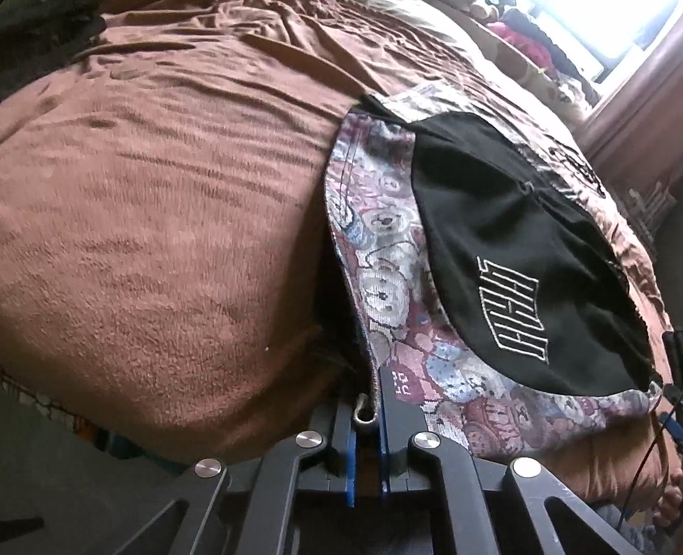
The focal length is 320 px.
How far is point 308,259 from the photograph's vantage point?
178 millimetres

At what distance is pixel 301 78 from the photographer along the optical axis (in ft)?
1.060

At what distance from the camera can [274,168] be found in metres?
0.212

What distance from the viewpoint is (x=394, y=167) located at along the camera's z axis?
0.259m

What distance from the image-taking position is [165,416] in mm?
102

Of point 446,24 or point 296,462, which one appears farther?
point 446,24

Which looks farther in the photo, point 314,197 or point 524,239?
point 524,239

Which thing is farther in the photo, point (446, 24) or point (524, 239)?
point (446, 24)

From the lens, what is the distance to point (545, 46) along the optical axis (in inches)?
46.02

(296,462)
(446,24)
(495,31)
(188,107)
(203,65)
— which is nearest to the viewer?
(296,462)

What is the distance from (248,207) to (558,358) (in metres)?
0.258

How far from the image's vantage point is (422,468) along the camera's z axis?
0.226 feet

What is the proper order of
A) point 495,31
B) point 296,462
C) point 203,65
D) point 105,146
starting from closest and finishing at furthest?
1. point 296,462
2. point 105,146
3. point 203,65
4. point 495,31

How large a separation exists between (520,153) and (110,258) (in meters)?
0.602

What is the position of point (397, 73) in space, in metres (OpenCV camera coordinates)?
(0.085, -0.332, 0.445)

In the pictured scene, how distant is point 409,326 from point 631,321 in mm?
379

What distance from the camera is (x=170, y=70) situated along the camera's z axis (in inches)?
9.55

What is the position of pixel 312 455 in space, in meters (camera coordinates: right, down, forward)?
(-0.008, 0.044, 0.072)

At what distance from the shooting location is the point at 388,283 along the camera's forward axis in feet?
0.588

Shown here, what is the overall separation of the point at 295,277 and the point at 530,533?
14.9 centimetres

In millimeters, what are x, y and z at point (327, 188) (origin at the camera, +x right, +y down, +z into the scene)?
(-10, -60, 211)

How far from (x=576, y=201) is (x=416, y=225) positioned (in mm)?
463

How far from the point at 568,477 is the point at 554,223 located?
27.7cm
